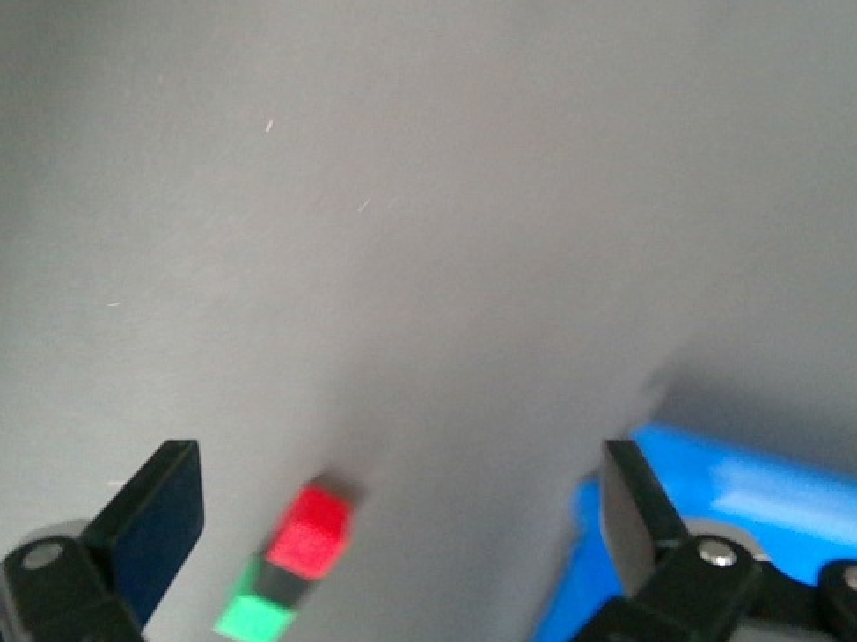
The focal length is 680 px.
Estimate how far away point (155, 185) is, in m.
0.395
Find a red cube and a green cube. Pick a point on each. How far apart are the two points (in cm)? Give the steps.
Red cube: pixel (312, 535), depth ~ 43.4 cm
Green cube: pixel (254, 620), depth ~ 45.4 cm
Offset across the image ~ 8.0 cm
Depth offset = 45.4 - 43.4 = 2.0 cm
Total distance = sqrt(offset across the image**2 + depth offset**2) = sqrt(8.0**2 + 2.0**2) = 8.2 cm
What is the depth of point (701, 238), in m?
0.422
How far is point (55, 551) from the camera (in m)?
0.110
